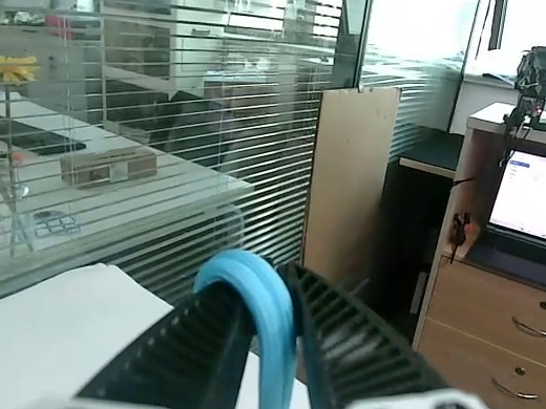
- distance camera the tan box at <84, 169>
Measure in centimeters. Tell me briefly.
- Looking through the camera, the tan box at <84, 169> is about 77.0 cm away.
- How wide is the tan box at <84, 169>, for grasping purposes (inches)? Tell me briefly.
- Measured across, the tan box at <84, 169> comes to 2.1 in.
